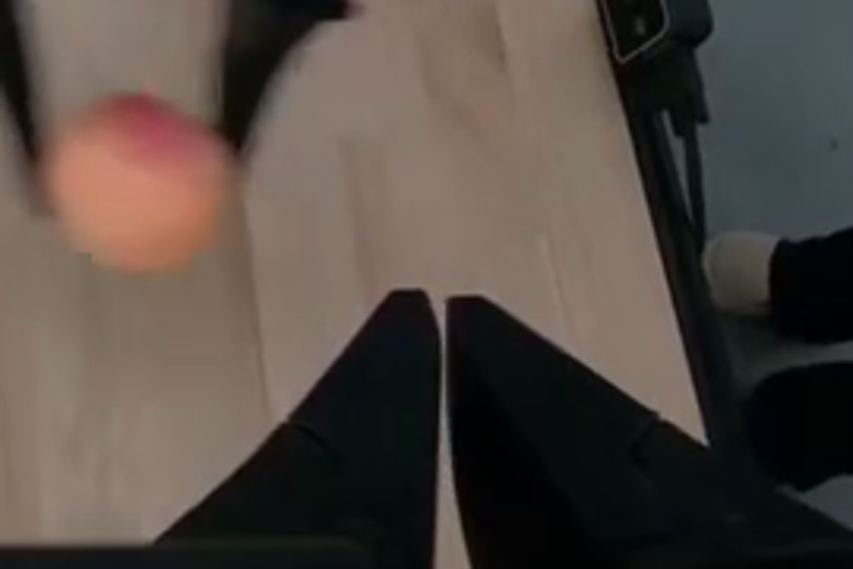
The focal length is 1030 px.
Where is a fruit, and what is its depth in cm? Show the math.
Pixel: (134, 188)
Opposite edges: (52, 151), (220, 215)
Size in pixels = sqrt((220 - 52)^2 + (215 - 151)^2) = 180 px
True size: about 5.0 cm
Depth = focal length * true size / size in pixels = 1030 * 5.0 / 180 = 28.6 cm
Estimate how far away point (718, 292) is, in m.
1.373
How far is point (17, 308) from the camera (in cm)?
41.5
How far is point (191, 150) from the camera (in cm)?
28.7
